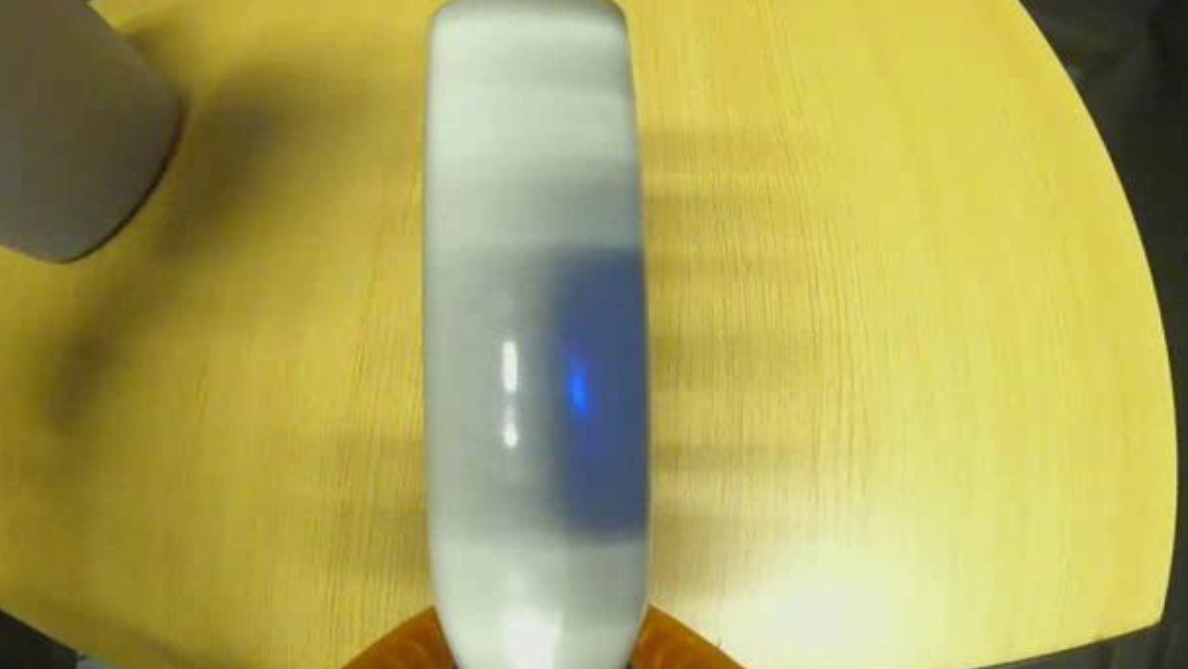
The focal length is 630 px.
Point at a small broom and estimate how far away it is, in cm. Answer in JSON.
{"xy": [536, 326], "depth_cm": 9.3}
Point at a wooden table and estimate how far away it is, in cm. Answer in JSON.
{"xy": [934, 326], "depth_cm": 25.4}
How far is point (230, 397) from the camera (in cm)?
31.5
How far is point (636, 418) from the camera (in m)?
0.10
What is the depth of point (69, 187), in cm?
31.3
